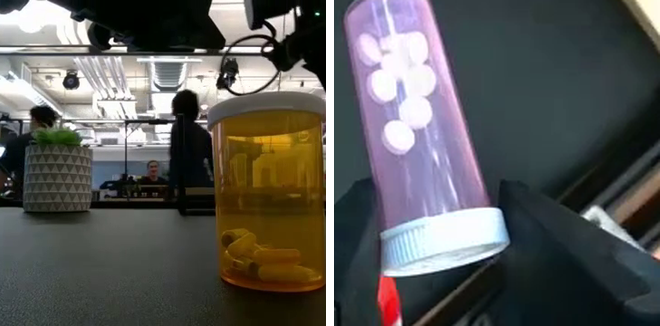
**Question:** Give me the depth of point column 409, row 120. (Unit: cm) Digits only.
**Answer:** 9.9

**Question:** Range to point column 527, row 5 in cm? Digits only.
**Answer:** 26.4

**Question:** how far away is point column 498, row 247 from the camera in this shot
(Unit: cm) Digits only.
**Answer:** 9.9

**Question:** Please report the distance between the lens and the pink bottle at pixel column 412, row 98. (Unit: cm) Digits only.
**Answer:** 10.0

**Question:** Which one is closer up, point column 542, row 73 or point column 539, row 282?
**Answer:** point column 539, row 282

